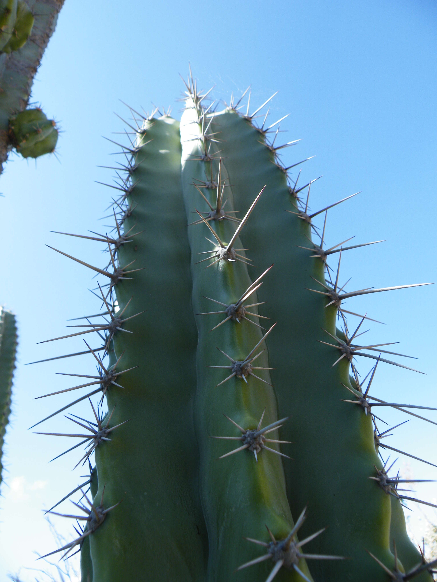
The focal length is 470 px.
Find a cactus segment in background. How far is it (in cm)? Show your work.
Location: (33, 133)
Opposite edges: (17, 114), (51, 152)
Size in the image = √((51 − 17)² + (152 − 114)²) = 51 px
Real size ≈ 6.5 cm
Distance from the camera = focal length × real size / size in the image = 470 × 6.5 / 51 = 59.9 cm
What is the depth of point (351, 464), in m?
0.33
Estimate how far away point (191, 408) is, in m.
0.37
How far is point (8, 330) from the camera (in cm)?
77.5
